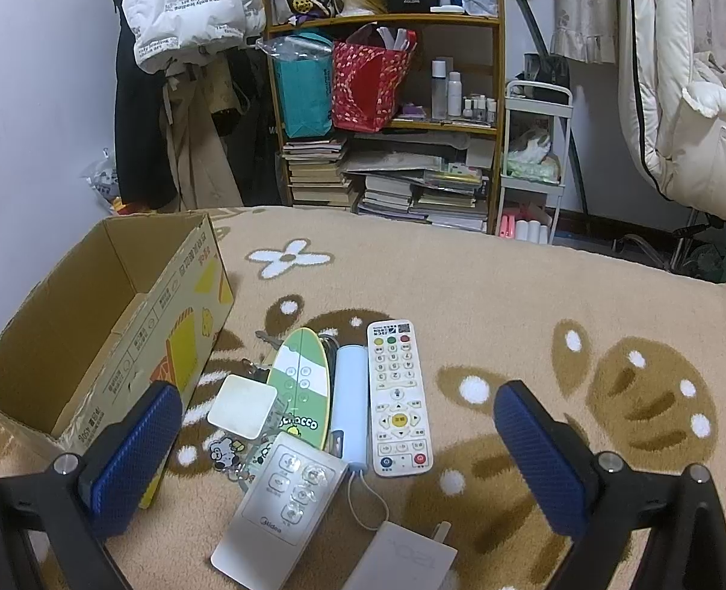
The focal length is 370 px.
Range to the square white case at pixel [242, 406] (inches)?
The square white case at pixel [242, 406] has a depth from the camera of 10.0 in.

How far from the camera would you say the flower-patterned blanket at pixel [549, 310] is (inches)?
From where the picture was taken, the flower-patterned blanket at pixel [549, 310] is about 14.0 in away.

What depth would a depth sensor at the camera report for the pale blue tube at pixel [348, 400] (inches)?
Measured from the camera, the pale blue tube at pixel [348, 400] is 10.5 in away.

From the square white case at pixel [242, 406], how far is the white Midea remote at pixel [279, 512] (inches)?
The straight-line distance between the square white case at pixel [242, 406] and the white Midea remote at pixel [279, 512] is 3.5 in.

